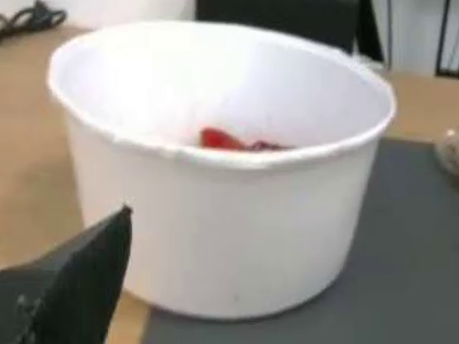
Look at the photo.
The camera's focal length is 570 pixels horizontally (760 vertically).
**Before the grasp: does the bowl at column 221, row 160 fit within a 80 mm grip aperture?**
No

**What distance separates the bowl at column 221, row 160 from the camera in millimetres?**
289 mm

